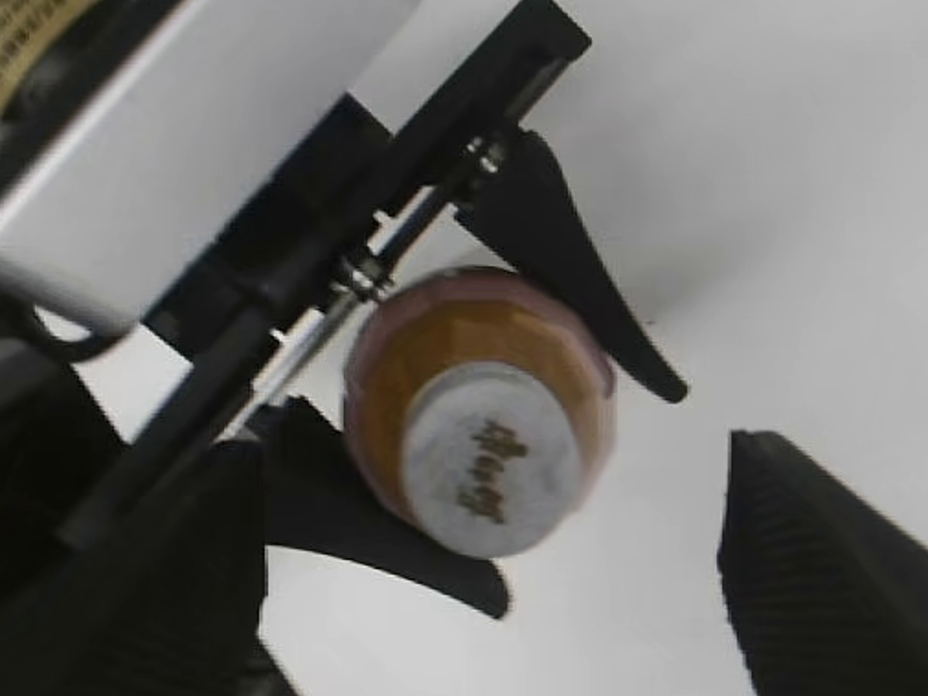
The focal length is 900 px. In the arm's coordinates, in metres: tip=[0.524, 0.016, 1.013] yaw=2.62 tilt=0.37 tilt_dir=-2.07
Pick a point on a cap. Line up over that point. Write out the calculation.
Cap: at (486, 460)
Where the gripper would land: (497, 467)
Offset right in the picture ≈ -0.002 m
Offset up in the picture ≈ 0.001 m
Picture right, in the arm's axes = (cos(yaw), sin(yaw)) = (cos(2.62), sin(2.62)) = (-0.867, 0.498)
Picture up, in the arm's axes = (-sin(yaw), cos(yaw)) = (-0.498, -0.867)
Move = offset right × picture right + offset up × picture up = -0.002 × (-0.867, 0.498) + 0.001 × (-0.498, -0.867) = (0.001, -0.002) m
New position = tip + move = (0.524, 0.016) + (0.001, -0.002) = (0.525, 0.014) m
Length of the move = √(0.001² + (-0.002)²) = 0.002 m
Lined up already (within 0.02 m)? 0.002 < 0.02, so yes
